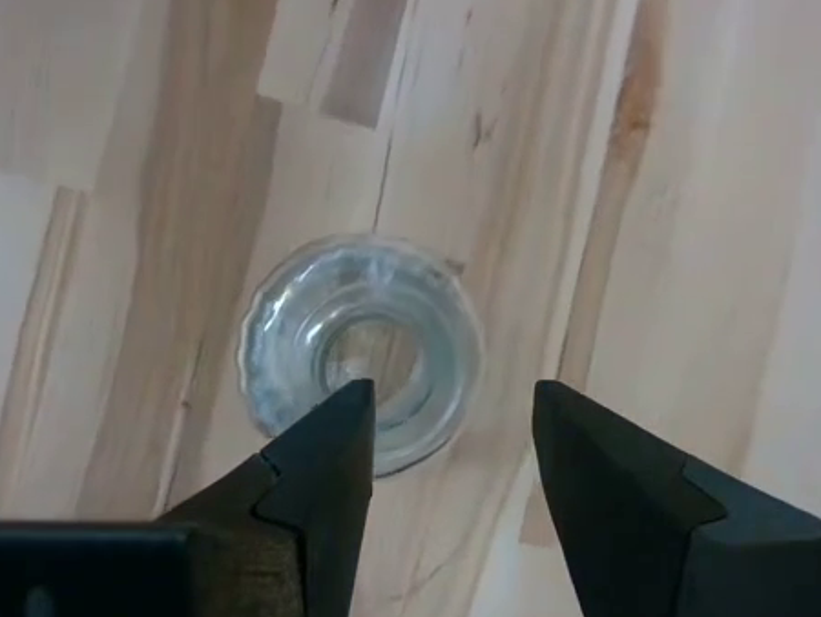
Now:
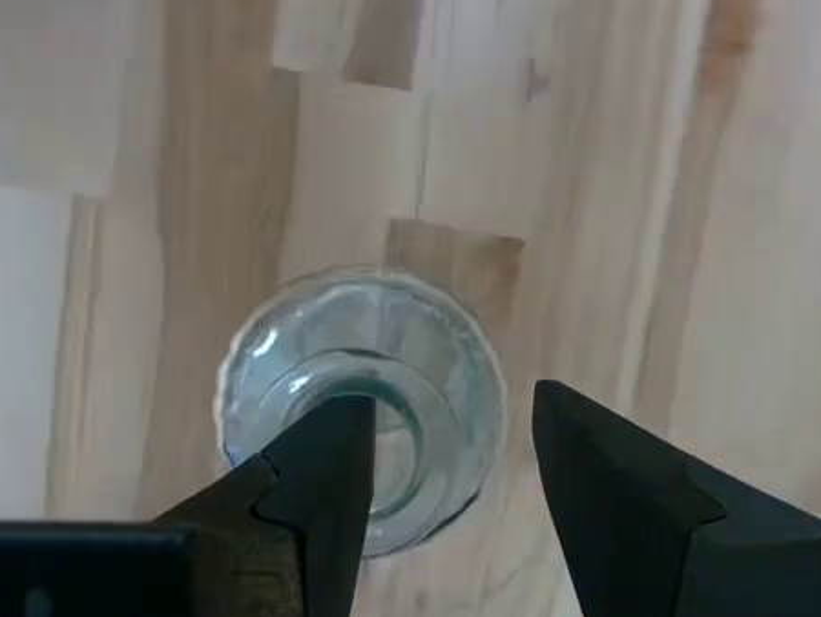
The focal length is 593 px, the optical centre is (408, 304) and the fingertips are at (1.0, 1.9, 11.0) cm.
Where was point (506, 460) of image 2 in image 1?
[449, 448]
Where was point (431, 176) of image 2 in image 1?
[387, 201]
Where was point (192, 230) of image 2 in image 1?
[168, 229]
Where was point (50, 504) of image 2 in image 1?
out of view
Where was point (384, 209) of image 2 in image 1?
[345, 226]
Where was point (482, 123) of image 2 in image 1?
[435, 162]
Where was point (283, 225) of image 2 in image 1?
[255, 233]
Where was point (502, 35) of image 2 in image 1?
[456, 92]
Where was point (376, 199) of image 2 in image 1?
[340, 217]
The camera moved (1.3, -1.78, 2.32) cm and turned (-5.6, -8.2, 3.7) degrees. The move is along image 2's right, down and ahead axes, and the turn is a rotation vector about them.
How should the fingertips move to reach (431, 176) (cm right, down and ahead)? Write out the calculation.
Same point in image 1: (387, 201)
Lens distortion: small
Without the rotation = (387, 201) rotated by (5.6, 8.2, -3.7) degrees = (464, 138)
Disparity in y = 138 - 176 = -38 px
Pixels from centre = 138 - 304 = -166 px
Depth = (focal length · move down - pixels from centre · move ahead) / disparity = (593 · (-1.78) - (-166) · 2.32) / (-38) = (-1055.54 - (-385.12)) / (-38) = -670.42 / (-38) = 17.6 cm
Right of the camera = (x - centre x) · depth / focal length = (431 - 408) · 17.6 / 593 = 0.7 cm
Down from the camera = (y - centre y) · depth / focal length = (176 - 304) · 17.6 / 593 = -3.8 cm
Offset = (right, down, depth) - fingertips = (0.7, -3.8, 17.6) - (1.0, 1.9, 11.0) = (-0.3, -5.7, 6.6) cm
Is that point where the fingertips would close? no
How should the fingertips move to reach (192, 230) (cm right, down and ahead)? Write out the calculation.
Same point in image 1: (168, 229)
Lens distortion: small
Without the rotation = (168, 229) rotated by (5.6, 8.2, -3.7) degrees = (253, 187)
Disparity in x = 253 - 192 = 61 px
Pixels from centre = 253 - 408 = -155 px
Depth = (focal length · move right - pixels from centre · move ahead) / disparity = (593 · 1.3 - (-155) · 2.32) / 61 = (770.9 - (-359.6)) / 61 = 1130.5 / 61 = 18.5 cm
Right of the camera = (x - centre x) · depth / focal length = (192 - 408) · 18.5 / 593 = -6.7 cm
Down from the camera = (y - centre y) · depth / focal length = (230 - 304) · 18.5 / 593 = -2.3 cm
Offset = (right, down, depth) - fingertips = (-6.7, -2.3, 18.5) - (1.0, 1.9, 11.0) = (-7.7, -4.2, 7.5) cm
Is that point where the fingertips would close? no
